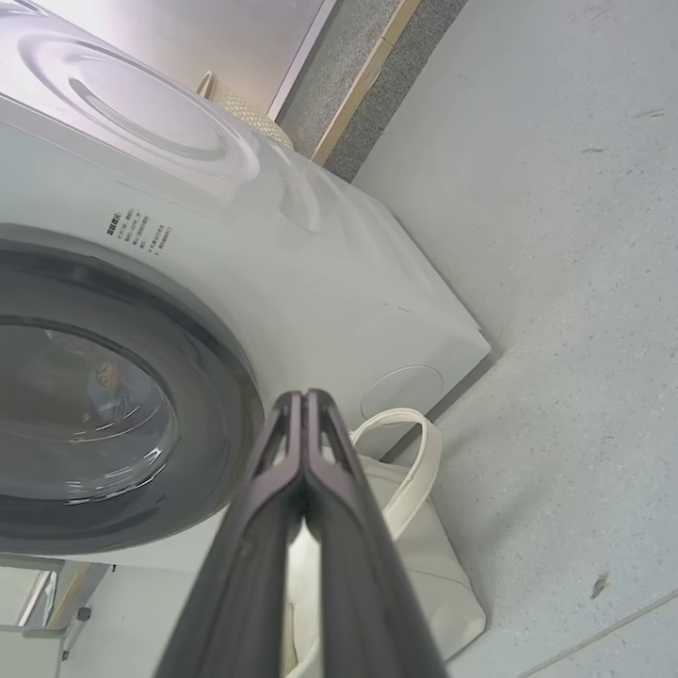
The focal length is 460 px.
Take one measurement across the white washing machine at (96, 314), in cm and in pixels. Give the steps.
Real span ≈ 68.8 cm
Opposite edges: (96, 40), (96, 559)
Span in the image = 559 − 40 = 519 px
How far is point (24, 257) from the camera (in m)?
0.35
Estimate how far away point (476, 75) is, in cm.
82.6
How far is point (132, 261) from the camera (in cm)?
39.6
